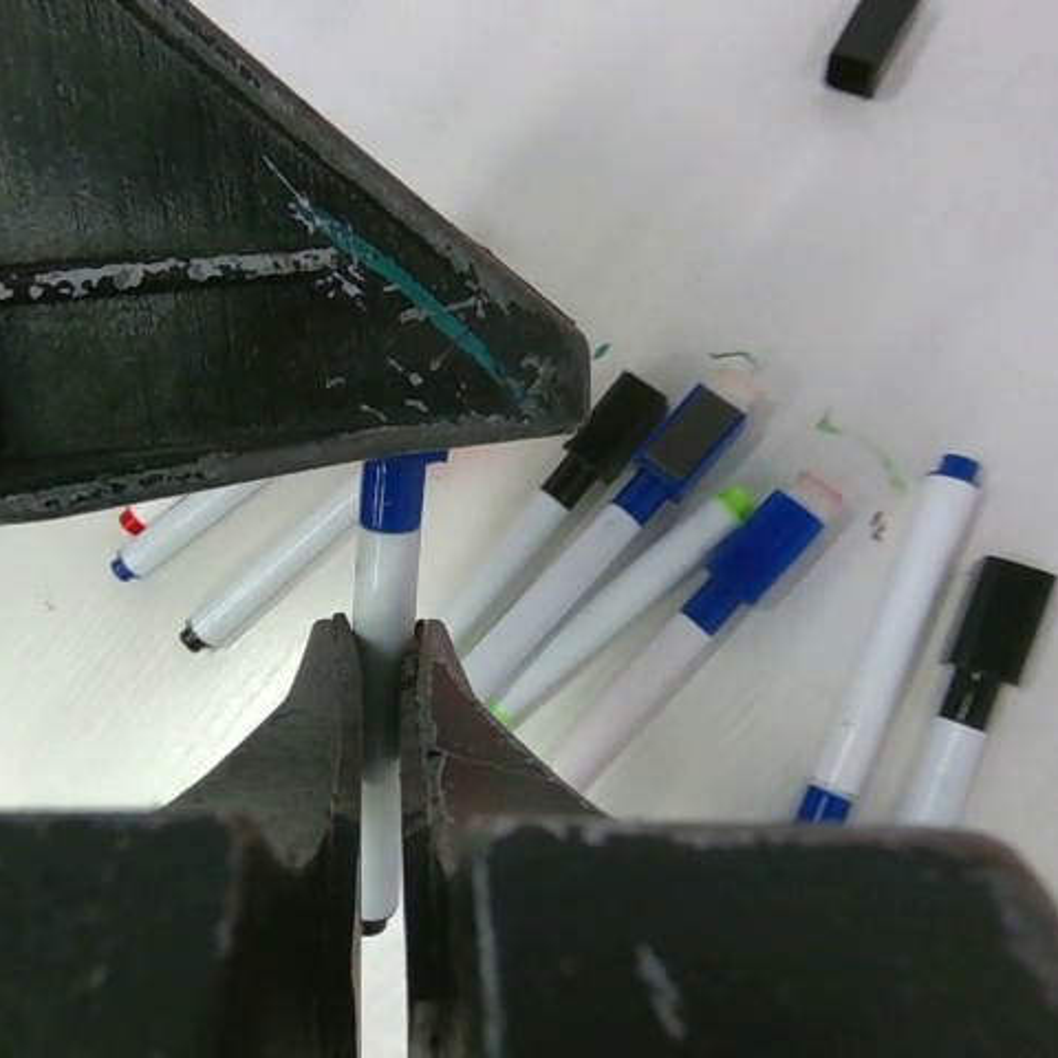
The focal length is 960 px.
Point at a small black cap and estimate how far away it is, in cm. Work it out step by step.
Location: (1008, 600)
Endpoints: (982, 673), (1020, 565)
Size in pixels = sqrt((1020 - 982)**2 + (673 - 565)**2) = 114 px
Real size ~ 2.2 cm
Depth = focal length * real size / size in pixels = 960 * 2.2 / 114 = 18.5 cm
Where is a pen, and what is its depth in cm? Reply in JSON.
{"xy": [948, 490], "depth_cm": 19.3}
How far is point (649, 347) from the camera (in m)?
0.226
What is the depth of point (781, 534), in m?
0.198
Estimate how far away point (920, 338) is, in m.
0.207
